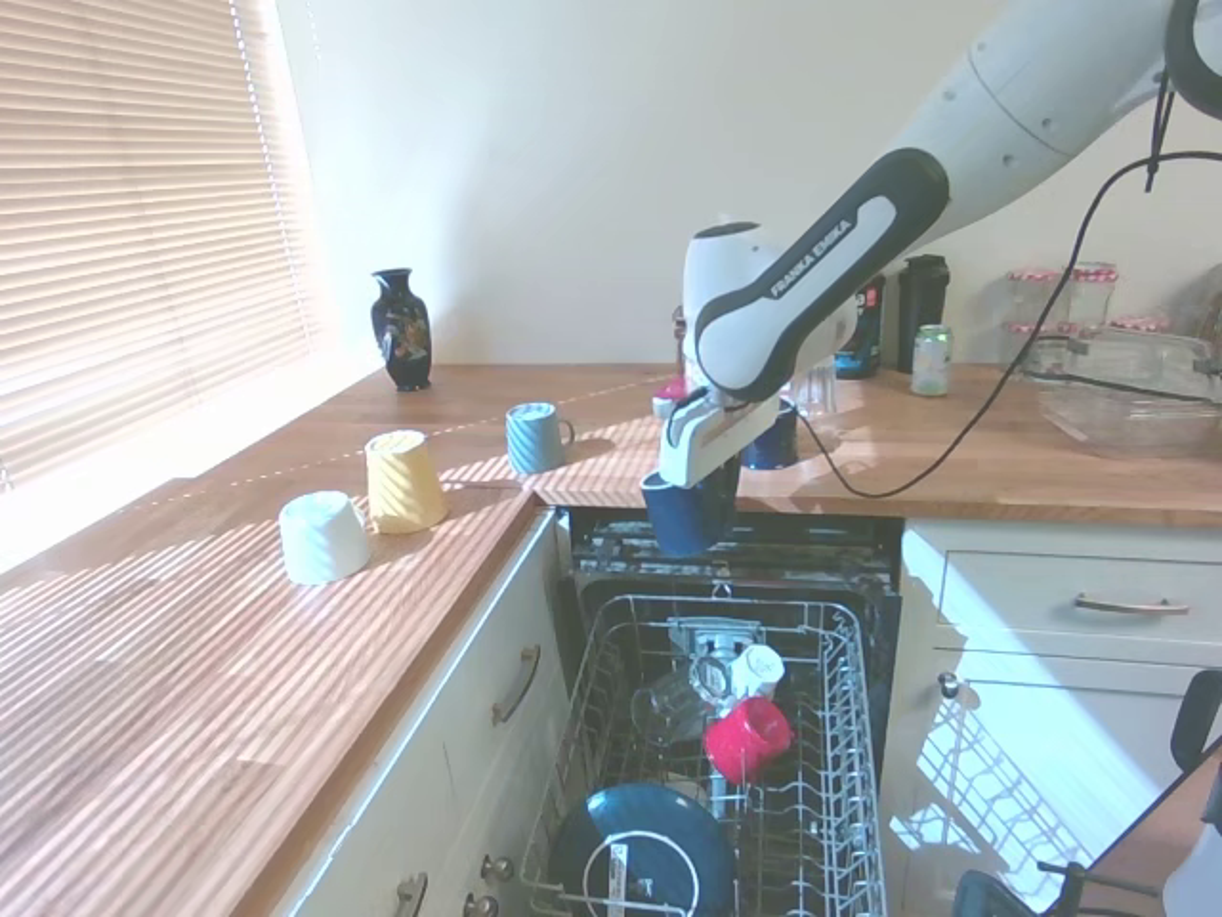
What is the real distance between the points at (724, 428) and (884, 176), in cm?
34.3
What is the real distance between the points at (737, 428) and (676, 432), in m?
0.104
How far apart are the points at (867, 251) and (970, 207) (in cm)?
7.6
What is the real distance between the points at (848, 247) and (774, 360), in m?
0.109
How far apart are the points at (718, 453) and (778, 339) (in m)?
0.226
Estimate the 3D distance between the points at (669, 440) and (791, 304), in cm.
21.6
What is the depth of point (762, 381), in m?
0.652
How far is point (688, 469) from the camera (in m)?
0.793
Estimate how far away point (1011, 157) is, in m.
0.525
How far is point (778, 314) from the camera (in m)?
0.623
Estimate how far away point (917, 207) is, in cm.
54.0
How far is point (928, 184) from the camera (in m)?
0.533
